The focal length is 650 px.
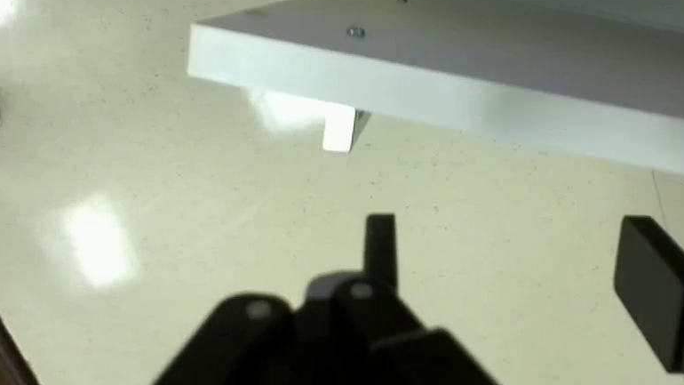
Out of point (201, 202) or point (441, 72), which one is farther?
point (201, 202)

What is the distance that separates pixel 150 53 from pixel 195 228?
0.321 m

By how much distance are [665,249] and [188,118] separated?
1.061m

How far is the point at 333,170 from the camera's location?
1.135 metres

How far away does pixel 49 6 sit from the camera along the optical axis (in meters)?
1.098

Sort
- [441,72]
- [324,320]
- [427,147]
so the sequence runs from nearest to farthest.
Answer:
[324,320], [441,72], [427,147]

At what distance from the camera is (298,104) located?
3.613 feet

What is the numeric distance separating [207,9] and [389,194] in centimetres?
42.9

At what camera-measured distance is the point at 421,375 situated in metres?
0.092

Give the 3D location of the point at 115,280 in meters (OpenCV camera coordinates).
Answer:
(-0.427, 0.167, 1.275)

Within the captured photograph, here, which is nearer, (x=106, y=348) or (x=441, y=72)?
(x=441, y=72)

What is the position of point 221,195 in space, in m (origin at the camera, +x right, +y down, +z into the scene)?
(-0.213, 0.004, 1.180)

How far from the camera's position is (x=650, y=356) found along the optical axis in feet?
3.782

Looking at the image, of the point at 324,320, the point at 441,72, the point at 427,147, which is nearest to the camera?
the point at 324,320

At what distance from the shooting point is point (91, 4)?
42.77 inches

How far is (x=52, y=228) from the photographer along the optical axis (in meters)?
1.250

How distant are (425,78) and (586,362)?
3.631ft

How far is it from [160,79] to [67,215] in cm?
32.7

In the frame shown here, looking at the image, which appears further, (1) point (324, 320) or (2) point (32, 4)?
(2) point (32, 4)

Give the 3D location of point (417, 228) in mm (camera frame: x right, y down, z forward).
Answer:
(136, 65, 1152)

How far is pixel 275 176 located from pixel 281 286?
0.720ft

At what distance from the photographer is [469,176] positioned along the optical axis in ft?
3.619

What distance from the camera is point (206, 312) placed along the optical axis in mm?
1277
